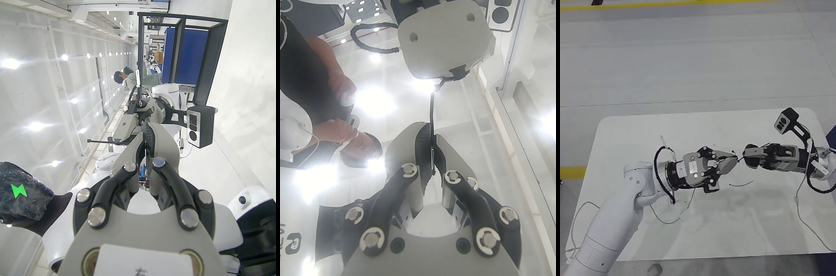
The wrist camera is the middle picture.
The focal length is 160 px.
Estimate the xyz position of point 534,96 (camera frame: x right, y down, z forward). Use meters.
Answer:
(3.476, -1.253, 4.274)

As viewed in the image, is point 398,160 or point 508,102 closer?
point 398,160

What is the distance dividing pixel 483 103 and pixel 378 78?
4.467 m

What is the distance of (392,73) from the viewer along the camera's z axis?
6680 mm

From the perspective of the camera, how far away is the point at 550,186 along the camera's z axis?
368.3 centimetres

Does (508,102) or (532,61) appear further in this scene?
(508,102)

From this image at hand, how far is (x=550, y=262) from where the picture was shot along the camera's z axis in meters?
3.058

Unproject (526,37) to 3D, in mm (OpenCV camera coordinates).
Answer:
(2769, -2593, 3584)

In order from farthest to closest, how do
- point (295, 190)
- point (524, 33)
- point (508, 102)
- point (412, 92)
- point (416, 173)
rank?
point (412, 92), point (508, 102), point (524, 33), point (295, 190), point (416, 173)

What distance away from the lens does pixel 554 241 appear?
3085 millimetres

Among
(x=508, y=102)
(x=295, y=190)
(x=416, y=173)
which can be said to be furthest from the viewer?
(x=508, y=102)

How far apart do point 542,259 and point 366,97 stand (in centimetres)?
756.6

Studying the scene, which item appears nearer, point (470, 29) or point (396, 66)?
point (470, 29)

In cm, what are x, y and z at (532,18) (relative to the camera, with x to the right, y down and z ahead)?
(270.6, -286.2, 323.8)

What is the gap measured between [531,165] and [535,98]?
198.2cm

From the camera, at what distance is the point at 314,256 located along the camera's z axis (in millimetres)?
314

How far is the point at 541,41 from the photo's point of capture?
4057 millimetres

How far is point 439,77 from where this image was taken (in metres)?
0.103

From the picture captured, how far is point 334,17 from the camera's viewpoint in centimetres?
160.8

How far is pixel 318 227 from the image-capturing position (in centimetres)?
37.1

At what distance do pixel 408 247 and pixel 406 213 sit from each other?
0.027 m

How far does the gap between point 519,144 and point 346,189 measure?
18.631 ft

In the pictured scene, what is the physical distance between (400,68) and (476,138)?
432.0 centimetres
